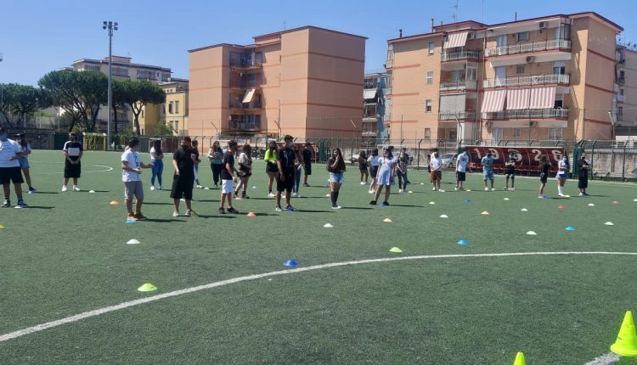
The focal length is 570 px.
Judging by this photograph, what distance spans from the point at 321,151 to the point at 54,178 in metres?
32.1

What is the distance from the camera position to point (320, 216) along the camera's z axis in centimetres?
1310

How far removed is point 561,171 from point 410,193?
5633mm

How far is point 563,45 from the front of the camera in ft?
159

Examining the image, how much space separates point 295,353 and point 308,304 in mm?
1331

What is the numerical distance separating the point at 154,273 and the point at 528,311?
4303 mm

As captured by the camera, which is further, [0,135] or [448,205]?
[448,205]

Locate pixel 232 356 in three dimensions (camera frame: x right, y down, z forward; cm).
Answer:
(-67, 134, 445)

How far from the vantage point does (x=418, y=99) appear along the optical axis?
5872cm

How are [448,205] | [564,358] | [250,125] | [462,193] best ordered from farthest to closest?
1. [250,125]
2. [462,193]
3. [448,205]
4. [564,358]

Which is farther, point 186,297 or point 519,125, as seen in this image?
point 519,125

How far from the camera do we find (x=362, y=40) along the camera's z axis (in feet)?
226

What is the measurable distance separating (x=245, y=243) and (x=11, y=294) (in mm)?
3899

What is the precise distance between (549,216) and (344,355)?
11.5 metres

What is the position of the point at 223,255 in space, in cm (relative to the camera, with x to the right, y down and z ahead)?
(-136, 105, 827)

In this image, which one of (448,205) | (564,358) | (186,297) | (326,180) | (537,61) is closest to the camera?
(564,358)

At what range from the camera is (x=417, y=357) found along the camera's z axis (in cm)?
450

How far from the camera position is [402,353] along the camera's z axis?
181 inches

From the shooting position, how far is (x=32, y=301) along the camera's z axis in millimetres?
5711

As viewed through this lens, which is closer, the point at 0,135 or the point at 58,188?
the point at 0,135

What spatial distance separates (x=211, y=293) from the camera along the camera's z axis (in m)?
6.19

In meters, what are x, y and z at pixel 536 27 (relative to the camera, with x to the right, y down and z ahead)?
(18.93, -13.47, 49.91)

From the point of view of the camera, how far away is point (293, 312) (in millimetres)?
5562
